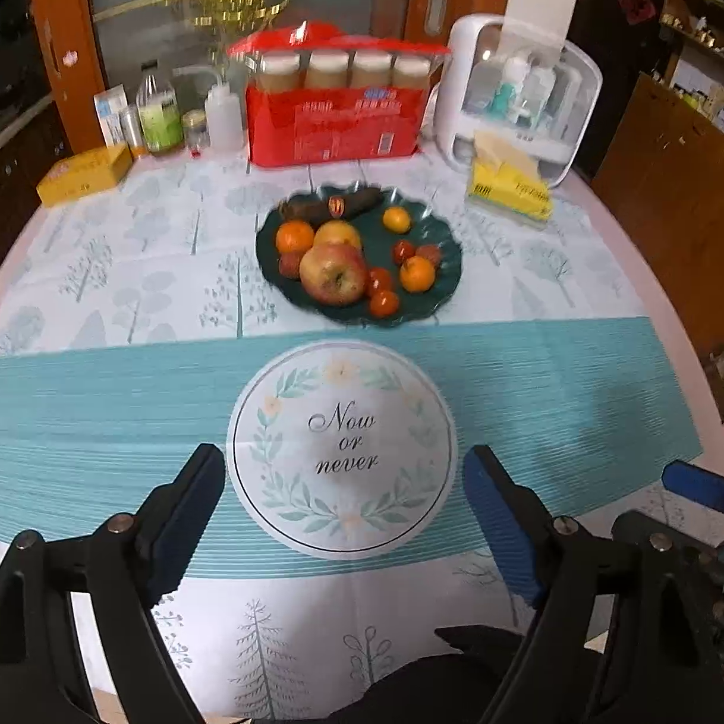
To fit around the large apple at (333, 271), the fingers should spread 65 mm.
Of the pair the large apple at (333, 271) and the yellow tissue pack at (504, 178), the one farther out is the yellow tissue pack.
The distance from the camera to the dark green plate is 439 mm.
